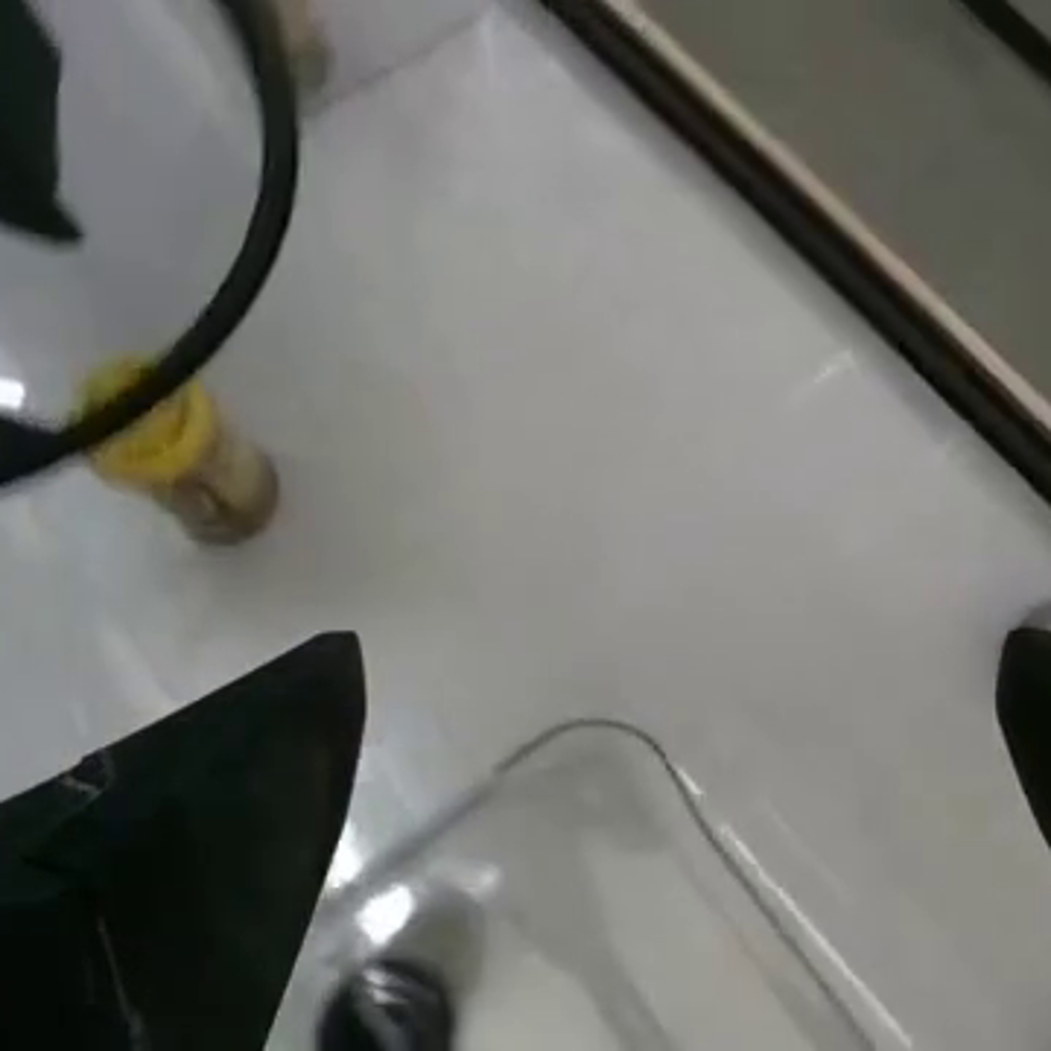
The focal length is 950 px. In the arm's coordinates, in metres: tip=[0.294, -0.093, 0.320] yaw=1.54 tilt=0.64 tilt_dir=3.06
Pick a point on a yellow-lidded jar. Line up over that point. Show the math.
Yellow-lidded jar: pixel (182, 456)
Spot straight below the gripper: (613, 770)
Offset right in the image: about -0.159 m
Offset up in the image: about 0.106 m
Image right, in the arm's axes = (cos(yaw), sin(yaw)) = (cos(1.54), sin(1.54)) = (0.031, 1.000)
Image up, in the arm's axes = (-sin(yaw), cos(yaw)) = (-1.000, 0.031)
Move = offset right * image right + offset up * image up = -0.159 * (0.031, 1.000) + 0.106 * (-1.000, 0.031) = (-0.111, -0.156) m
Target = tip + move = (0.294, -0.093) + (-0.111, -0.156) = (0.183, -0.249) m
Length of the move = sqrt((-0.111)^2 + (-0.156)^2) = 0.191 m
Lined up before moving (within 0.02 m)? 0.191 >= 0.02, so no
